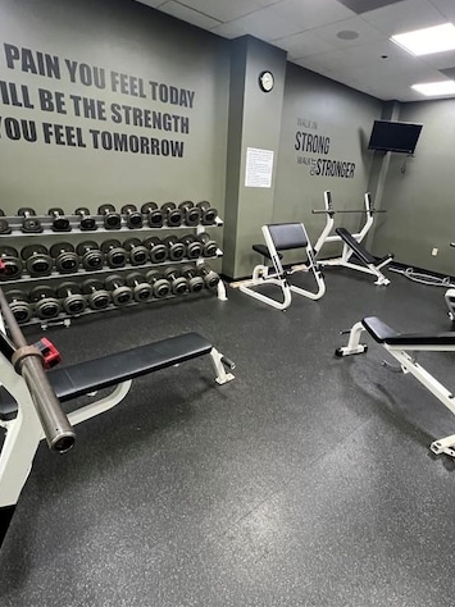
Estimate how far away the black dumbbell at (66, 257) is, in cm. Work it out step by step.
Endpoints: (64, 241), (64, 274)
Actual size ~ 25.1 cm
Size in the image = 274 - 241 = 33 px
Focal length ~ 340 px
Depth = focal length * actual size / size in the image = 340 * 25.1 / 33 = 258.6 cm
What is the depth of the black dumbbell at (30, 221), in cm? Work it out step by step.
Endpoints: (30, 207), (30, 233)
Actual size ~ 18.2 cm
Size in the image = 233 - 207 = 26 px
Depth = focal length * actual size / size in the image = 340 * 18.2 / 26 = 238.0 cm
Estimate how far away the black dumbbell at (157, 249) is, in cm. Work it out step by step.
Endpoints: (155, 236), (155, 263)
Actual size ~ 24.6 cm
Size in the image = 263 - 236 = 27 px
Depth = focal length * actual size / size in the image = 340 * 24.6 / 27 = 309.8 cm
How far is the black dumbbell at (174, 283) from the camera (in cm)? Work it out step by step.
Endpoints: (171, 267), (181, 295)
Actual size ~ 28.5 cm
Size in the image = sqrt((181 - 171)**2 + (295 - 267)**2) = 30 px
Depth = focal length * actual size / size in the image = 340 * 28.5 / 30 = 323.0 cm
